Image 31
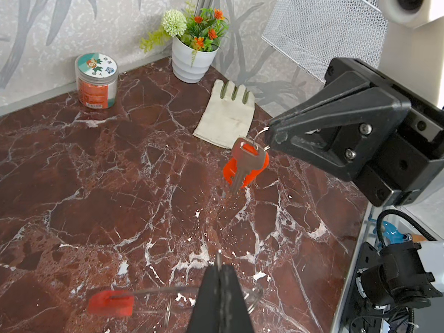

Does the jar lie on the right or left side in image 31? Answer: left
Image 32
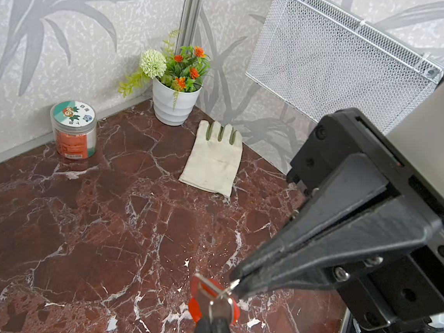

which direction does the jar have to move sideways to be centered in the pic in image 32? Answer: right
